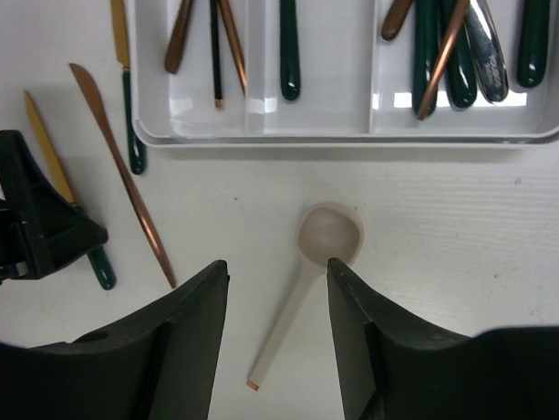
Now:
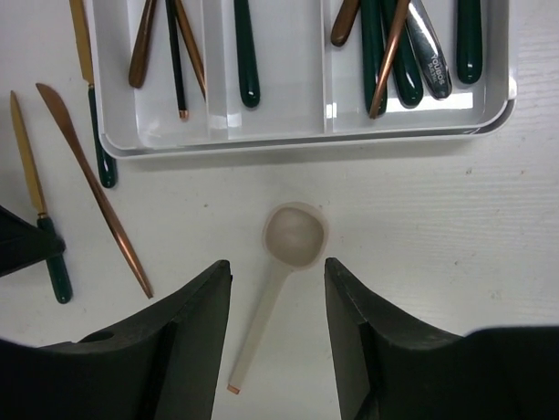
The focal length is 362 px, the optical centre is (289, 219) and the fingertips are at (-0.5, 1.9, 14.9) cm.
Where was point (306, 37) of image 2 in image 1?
[355, 30]
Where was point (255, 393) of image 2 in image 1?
[277, 390]
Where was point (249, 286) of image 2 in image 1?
[276, 284]
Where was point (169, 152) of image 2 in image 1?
[202, 144]
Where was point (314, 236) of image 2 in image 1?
[348, 239]
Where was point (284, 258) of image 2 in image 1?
[315, 259]
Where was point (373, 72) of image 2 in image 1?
[424, 70]
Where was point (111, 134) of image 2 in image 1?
[145, 121]
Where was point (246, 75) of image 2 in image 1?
[288, 66]
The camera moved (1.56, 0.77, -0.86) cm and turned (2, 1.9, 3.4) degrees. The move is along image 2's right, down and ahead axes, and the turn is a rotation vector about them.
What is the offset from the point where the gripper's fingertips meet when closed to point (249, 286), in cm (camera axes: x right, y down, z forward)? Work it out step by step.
In image 1: (276, 284)
Lens distortion: small
With the camera's turn undone = (276, 284) rotated by (-2, -1.9, -3.4) degrees = (268, 298)
Shift in x = 268 - 249 = 19 px
Pixels from centre = 268 - 289 = -21 px
Depth = (focal length * move right - pixels from centre * move ahead) / shift = (362 * 1.56 - (-21) * (-0.86)) / 19 = (564.72 - 18.06) / 19 = 546.66 / 19 = 28.8 cm
Right of the camera = (x - centre x) * depth / focal length = (249 - 289) * 28.8 / 362 = -3.2 cm
Down from the camera = (y - centre y) * depth / focal length = (286 - 219) * 28.8 / 362 = 5.3 cm
Offset = (right, down, depth) - fingertips = (-3.2, 5.3, 28.8) - (-0.5, 1.9, 14.9) = (-2.7, 3.4, 13.9) cm
Between the fingers? no
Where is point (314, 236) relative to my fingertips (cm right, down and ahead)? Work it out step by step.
In image 1: (348, 239)
Lens distortion: small
With the camera's turn undone = (348, 239) rotated by (-2, -1.9, -3.4) degrees = (337, 248)
Shift in x = 337 - 314 = 23 px
Pixels from centre = 337 - 289 = 48 px
Depth = (focal length * move right - pixels from centre * move ahead) / shift = (362 * 1.56 - 48 * (-0.86)) / 23 = (564.72 - (-41.28)) / 23 = 606 / 23 = 26.3 cm
Right of the camera = (x - centre x) * depth / focal length = (314 - 289) * 26.3 / 362 = 1.8 cm
Down from the camera = (y - centre y) * depth / focal length = (236 - 219) * 26.3 / 362 = 1.2 cm
Offset = (right, down, depth) - fingertips = (1.8, 1.2, 26.3) - (-0.5, 1.9, 14.9) = (2.3, -0.7, 11.4) cm
Between the fingers? no
